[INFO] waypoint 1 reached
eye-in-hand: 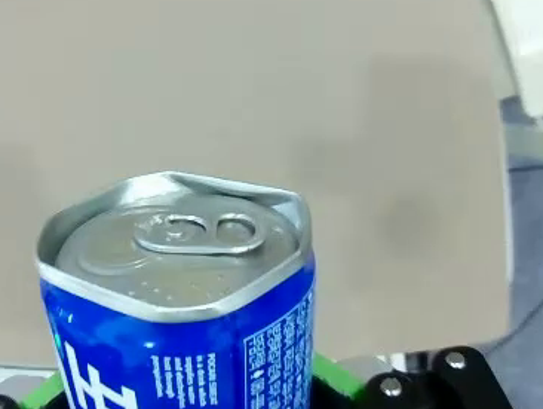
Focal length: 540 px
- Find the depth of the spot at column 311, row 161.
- 31.6 cm.
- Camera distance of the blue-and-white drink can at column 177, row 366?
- 8.5 cm.
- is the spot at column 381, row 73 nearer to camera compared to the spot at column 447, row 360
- No.
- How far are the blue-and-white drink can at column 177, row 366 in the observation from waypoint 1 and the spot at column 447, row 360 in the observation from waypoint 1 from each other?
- 6.2 cm.
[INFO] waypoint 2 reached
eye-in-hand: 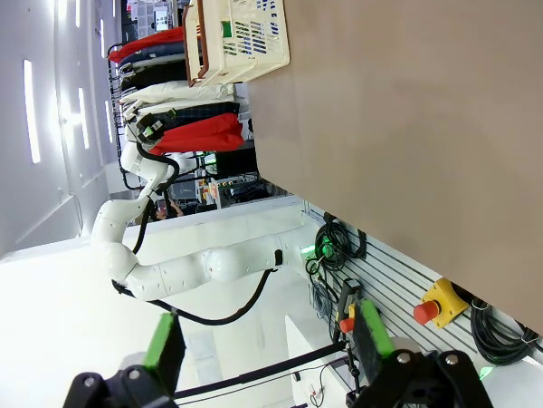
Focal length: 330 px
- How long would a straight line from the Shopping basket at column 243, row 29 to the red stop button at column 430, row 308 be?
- 69.8 cm.
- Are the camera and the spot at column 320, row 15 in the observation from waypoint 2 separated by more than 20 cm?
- Yes.
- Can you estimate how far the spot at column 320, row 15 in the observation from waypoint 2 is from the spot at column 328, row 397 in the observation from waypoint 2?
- 113.6 cm.
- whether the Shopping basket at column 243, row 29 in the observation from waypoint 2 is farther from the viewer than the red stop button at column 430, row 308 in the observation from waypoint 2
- Yes.
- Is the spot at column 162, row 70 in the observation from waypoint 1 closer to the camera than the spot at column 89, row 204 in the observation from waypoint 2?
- Yes.
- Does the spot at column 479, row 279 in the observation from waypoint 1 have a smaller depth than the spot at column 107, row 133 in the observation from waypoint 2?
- Yes.
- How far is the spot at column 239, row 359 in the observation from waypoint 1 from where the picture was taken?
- 8.8 cm.
